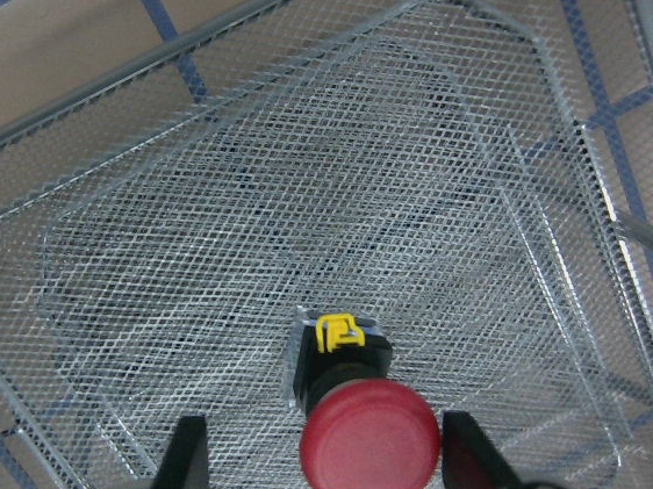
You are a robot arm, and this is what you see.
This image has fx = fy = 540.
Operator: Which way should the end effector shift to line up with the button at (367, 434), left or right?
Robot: right
